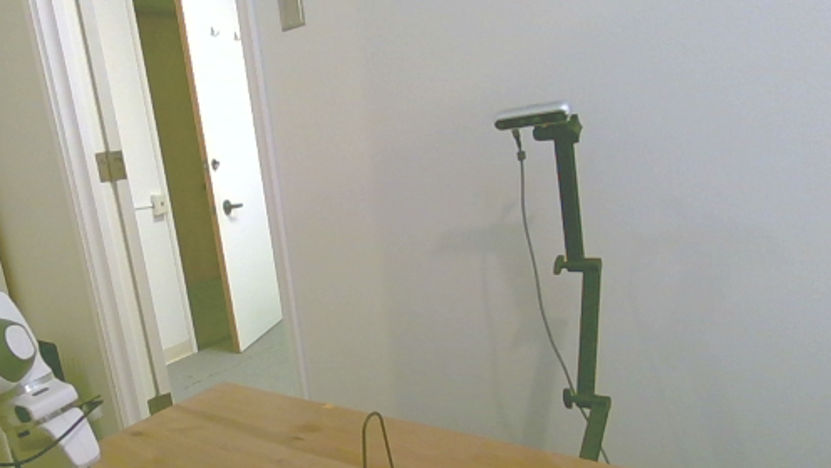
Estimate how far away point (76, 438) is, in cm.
82.0
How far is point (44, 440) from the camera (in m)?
0.861
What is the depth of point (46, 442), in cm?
85.9
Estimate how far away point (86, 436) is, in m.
0.829
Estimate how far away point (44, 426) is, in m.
0.814
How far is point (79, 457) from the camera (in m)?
0.817
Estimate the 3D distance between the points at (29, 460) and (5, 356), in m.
0.227
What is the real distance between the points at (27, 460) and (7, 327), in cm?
24.1
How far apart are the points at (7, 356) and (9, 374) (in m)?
0.022
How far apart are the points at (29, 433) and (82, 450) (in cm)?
9.4
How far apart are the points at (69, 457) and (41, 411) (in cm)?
6.6
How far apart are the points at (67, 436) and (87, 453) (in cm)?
3.3
